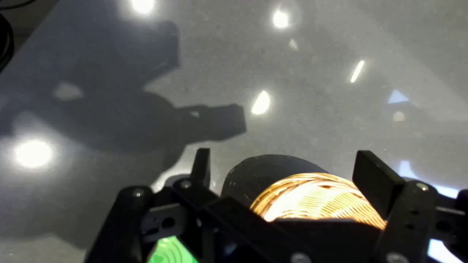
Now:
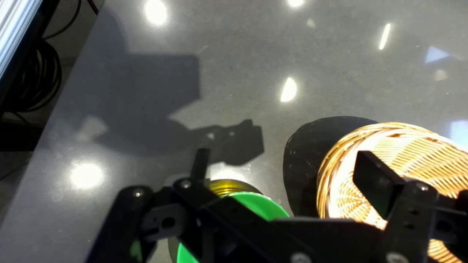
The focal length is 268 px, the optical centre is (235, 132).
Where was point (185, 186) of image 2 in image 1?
on the gripper
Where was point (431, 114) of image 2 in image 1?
hidden
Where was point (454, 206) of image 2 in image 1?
on the gripper
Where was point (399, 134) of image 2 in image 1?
[330, 186]
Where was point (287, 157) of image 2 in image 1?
[226, 187]
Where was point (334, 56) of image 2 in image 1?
[289, 97]
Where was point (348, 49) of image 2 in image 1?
[303, 93]
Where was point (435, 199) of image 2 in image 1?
on the gripper
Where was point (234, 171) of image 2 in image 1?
hidden
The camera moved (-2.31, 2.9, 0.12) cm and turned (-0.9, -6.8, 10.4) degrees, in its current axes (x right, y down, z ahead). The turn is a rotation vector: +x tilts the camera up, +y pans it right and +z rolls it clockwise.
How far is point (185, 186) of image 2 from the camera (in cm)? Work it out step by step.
Match in image 1: it moves with the camera, so can't triangulate
Depth ≈ 11.3 cm
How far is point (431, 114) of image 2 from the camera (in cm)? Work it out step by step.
Match in image 1: hidden, so can't triangulate
Depth ≈ 36.4 cm
